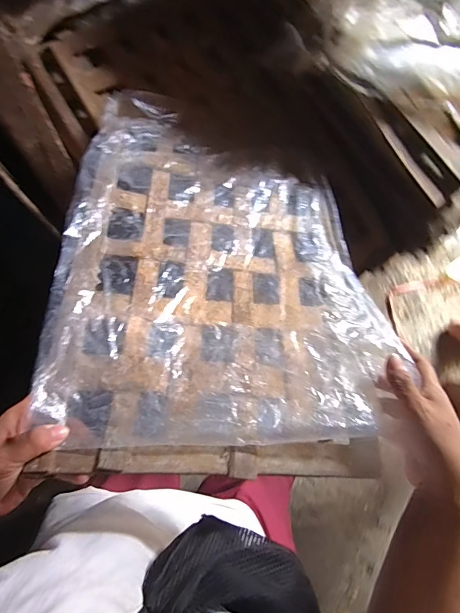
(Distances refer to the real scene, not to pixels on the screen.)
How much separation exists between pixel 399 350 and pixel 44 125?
48.8 cm

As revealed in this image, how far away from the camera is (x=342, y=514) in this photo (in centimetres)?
126.4

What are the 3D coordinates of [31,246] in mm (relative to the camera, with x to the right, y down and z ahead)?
(-361, -107, 711)

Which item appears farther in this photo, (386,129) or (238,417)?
(386,129)

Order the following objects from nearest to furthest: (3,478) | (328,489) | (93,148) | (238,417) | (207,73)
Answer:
(3,478) → (238,417) → (93,148) → (207,73) → (328,489)

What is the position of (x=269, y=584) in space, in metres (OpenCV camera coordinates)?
(0.031, 0.223, 0.306)

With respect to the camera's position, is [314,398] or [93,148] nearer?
[314,398]

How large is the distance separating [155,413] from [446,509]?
0.263 metres

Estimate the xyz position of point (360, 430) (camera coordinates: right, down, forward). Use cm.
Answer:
(12.1, 11.6, 36.8)

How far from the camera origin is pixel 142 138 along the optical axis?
0.587 m

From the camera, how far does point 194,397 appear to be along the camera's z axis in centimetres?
37.8

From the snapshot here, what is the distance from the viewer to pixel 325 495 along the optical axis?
4.265 feet

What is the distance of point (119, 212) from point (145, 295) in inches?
5.20

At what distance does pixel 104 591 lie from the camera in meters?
0.260

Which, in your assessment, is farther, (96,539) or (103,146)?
(103,146)

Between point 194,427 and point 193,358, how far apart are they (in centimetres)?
7.7

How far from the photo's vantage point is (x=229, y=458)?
35.5cm

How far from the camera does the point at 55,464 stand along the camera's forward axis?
12.81 inches

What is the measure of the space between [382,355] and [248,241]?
0.734 ft

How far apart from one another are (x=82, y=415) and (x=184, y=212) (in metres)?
0.301

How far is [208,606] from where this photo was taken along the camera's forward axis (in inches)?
10.62

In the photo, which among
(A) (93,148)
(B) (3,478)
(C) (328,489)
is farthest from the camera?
(C) (328,489)

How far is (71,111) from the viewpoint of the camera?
0.644m
